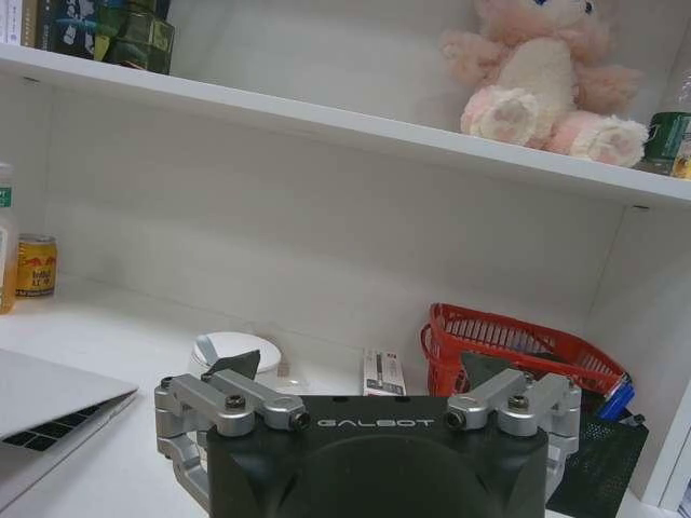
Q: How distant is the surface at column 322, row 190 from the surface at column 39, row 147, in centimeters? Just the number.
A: 49.9
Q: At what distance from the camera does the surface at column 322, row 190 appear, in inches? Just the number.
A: 27.4
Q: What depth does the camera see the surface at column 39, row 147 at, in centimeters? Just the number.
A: 72.5
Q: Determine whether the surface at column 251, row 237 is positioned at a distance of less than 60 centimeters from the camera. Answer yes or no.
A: No
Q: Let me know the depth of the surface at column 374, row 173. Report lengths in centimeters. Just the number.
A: 67.8
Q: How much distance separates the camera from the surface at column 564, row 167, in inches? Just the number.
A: 16.4
